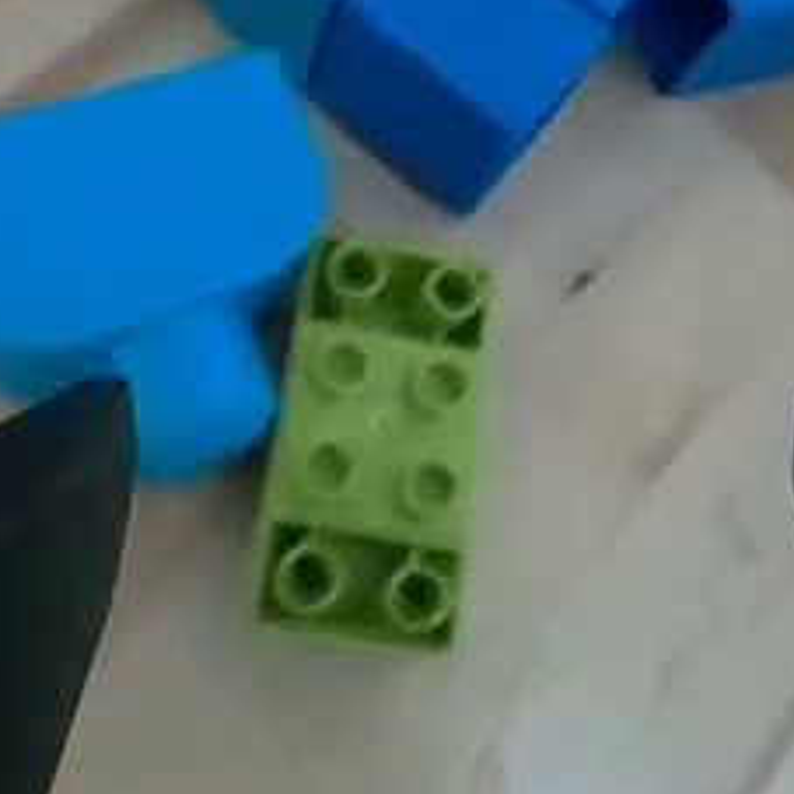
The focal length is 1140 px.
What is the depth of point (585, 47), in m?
0.197
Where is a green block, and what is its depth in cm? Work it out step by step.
Position in the image: (379, 431)
Endpoints: (349, 643), (397, 247)
Span in pixels = √((397 - 349)² + (643 - 247)²) = 399 px
Actual span ≈ 6.2 cm
Depth = focal length · actual span / span in pixels = 1140 · 6.2 / 399 = 17.7 cm
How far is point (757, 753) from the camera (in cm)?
18.8
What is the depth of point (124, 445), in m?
0.103
